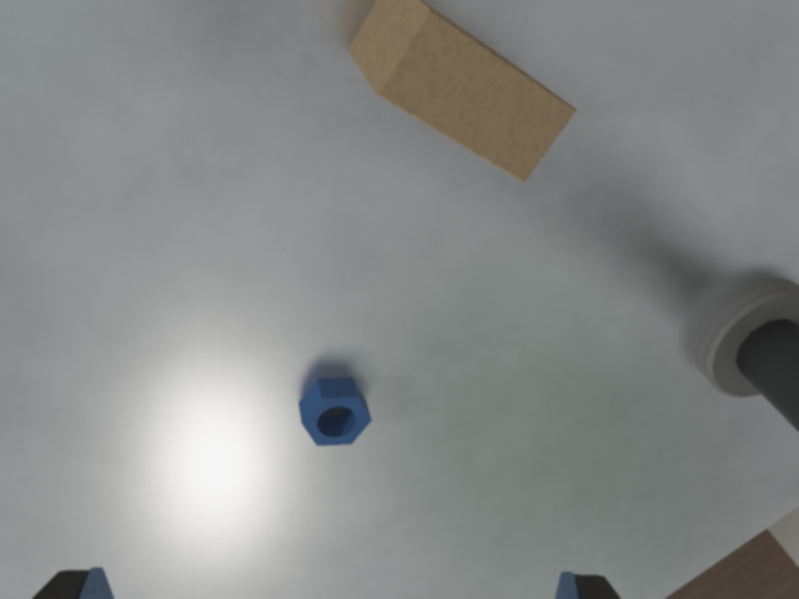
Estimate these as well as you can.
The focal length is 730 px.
(1) Can you tell which is nearer the fingertips, the box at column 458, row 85 or the nut? Tell me briefly.
Solution: Should be the box.
(2) Can you tell which is nearer the fingertips, the point at column 232, row 454 or the point at column 31, row 70? Tell me briefly.
Solution: Should be the point at column 31, row 70.
(3) Along the approach direction, how far must the gripper still advance to reach the point at column 98, row 453? Tell me briefly.
Solution: That'd be 9.4 inches.
